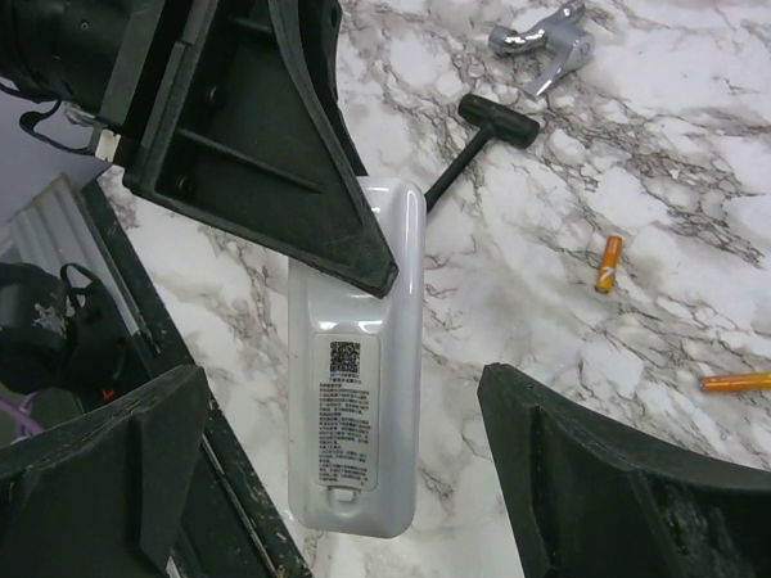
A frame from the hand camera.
How far should the hand move laterally to line up with the remote control, in centimetres? Answer: Right 0.3 centimetres.
How much do the fingers need to go left or right to get in line with the silver bracket, in centimetres? Answer: Right 16.8 centimetres.
how much further forward from fingertips to the remote control
Report lengths in centimetres. Answer: Around 1.2 centimetres.
What is the separation between the fingertips and the batteries, in centimetres? Answer: Around 28.6 centimetres.
Compute the distance along the gripper's forward axis from the finger tips to the silver bracket. Report lengths in centimetres. Answer: Around 39.0 centimetres.
